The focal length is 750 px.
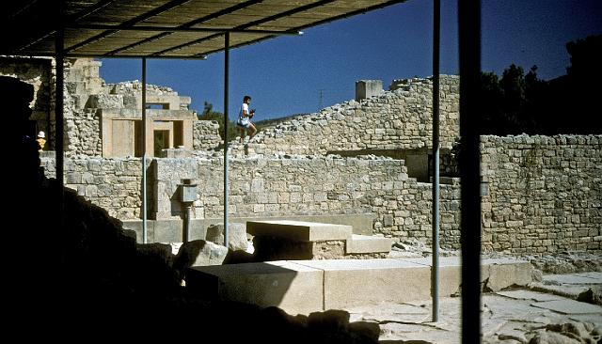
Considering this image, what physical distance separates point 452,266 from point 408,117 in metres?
15.4

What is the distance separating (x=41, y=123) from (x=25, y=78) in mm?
1463

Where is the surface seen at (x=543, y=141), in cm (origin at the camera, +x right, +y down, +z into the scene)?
(592, -75, 1831)

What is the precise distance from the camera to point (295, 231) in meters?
10.0

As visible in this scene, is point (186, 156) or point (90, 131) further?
point (90, 131)

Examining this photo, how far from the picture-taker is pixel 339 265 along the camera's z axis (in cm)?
849

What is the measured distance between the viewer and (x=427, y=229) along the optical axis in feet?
54.4

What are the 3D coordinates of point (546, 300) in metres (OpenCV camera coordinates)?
(2.78, 1.45, 8.48)

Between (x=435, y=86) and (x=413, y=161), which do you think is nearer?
(x=435, y=86)

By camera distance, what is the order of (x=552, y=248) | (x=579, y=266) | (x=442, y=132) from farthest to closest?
(x=442, y=132)
(x=552, y=248)
(x=579, y=266)

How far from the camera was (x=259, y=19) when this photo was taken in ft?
30.5

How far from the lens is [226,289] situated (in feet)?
24.1

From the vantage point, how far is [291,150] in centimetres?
2150

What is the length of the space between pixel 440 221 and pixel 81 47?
8932 millimetres

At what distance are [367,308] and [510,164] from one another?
1090cm

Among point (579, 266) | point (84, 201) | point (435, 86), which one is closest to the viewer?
point (435, 86)

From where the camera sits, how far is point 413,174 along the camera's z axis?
64.4 ft

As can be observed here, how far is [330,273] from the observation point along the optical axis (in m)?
8.01

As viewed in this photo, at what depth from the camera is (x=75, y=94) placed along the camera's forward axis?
71.3ft

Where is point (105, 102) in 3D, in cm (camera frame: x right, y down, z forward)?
(-561, -199, 2155)

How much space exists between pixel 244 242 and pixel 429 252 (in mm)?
4232

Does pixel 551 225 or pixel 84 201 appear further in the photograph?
pixel 551 225

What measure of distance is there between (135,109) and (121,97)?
0.93 meters
